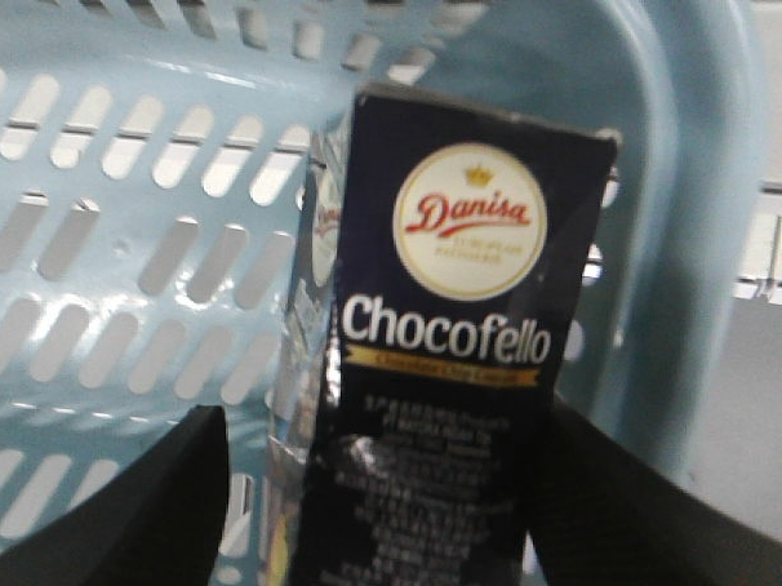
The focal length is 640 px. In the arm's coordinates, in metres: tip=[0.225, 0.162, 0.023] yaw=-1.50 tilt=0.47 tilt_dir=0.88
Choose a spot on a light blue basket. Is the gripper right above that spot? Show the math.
Light blue basket: at (120, 284)
Going straight down, the gripper lands at: (373, 449)
Offset right in the picture ≈ -0.133 m
Offset up in the picture ≈ 0.023 m
Picture right, in the arm's axes = (cos(yaw), sin(yaw)) = (cos(-1.50), sin(-1.50)) = (0.071, -0.997)
Picture up, in the arm's axes = (-sin(yaw), cos(yaw)) = (0.997, 0.071)
Move = offset right × picture right + offset up × picture up = -0.133 × (0.071, -0.997) + 0.023 × (0.997, 0.071) = (0.013, 0.134) m
New position = tip + move = (0.225, 0.162) + (0.013, 0.134) = (0.238, 0.296) m
Length of the move = √(0.013² + 0.134²) = 0.135 m
Lined up (within 0.02 m)? 0.135 ≥ 0.02, so no
